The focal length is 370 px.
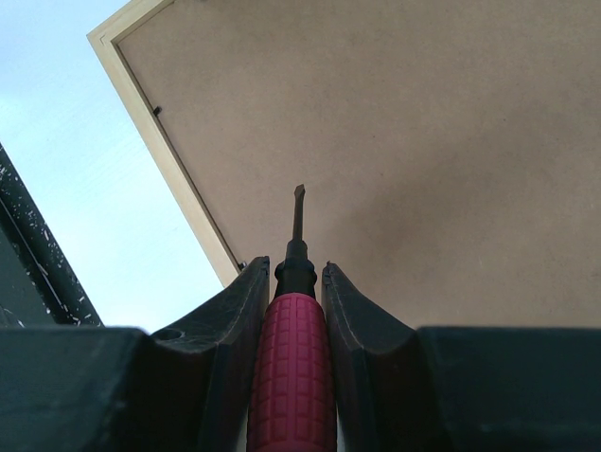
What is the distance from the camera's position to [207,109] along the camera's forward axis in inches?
10.63

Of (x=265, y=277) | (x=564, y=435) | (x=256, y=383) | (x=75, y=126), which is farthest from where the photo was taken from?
(x=75, y=126)

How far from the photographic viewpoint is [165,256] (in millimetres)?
290

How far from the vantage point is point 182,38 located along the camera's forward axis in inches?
10.64

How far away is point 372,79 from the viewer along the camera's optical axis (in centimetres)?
24.8

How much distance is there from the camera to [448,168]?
0.243 metres

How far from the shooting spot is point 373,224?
0.832 ft

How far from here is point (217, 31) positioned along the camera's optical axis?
0.871 ft

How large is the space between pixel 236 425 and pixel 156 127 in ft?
0.810

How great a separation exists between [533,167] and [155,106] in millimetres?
266

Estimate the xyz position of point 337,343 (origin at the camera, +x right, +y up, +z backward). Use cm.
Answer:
(0.8, -2.7, -8.4)

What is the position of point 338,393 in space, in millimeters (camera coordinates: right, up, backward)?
(9, -38, -84)

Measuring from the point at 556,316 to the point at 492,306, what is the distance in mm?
39

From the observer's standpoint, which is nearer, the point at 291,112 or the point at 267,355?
the point at 267,355

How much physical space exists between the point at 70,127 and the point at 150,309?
0.530ft

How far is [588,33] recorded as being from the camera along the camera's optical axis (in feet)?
0.735

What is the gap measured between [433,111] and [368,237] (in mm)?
93

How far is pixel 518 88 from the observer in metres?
0.232

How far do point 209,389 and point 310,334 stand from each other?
0.159ft

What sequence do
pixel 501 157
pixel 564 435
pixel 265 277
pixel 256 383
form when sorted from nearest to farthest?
pixel 564 435
pixel 256 383
pixel 265 277
pixel 501 157

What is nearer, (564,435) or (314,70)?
(564,435)

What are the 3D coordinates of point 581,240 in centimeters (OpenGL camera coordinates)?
(17.7, -0.9, -23.1)

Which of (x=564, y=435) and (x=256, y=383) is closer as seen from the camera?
(x=564, y=435)
